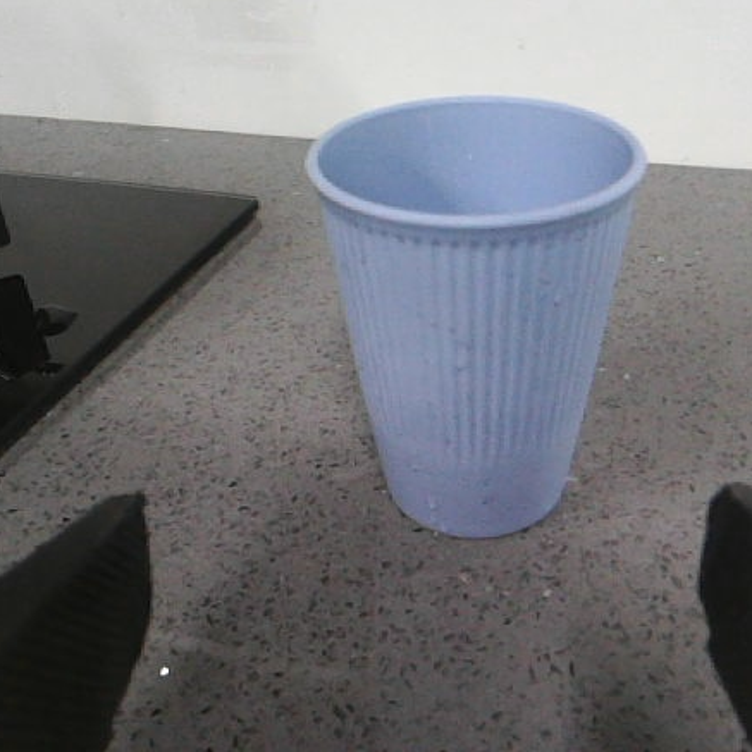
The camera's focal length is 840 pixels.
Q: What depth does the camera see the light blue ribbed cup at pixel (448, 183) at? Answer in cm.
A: 22.8
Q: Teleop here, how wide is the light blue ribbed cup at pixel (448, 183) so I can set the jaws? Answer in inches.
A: 2.6
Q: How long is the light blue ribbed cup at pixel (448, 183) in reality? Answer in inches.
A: 4.6
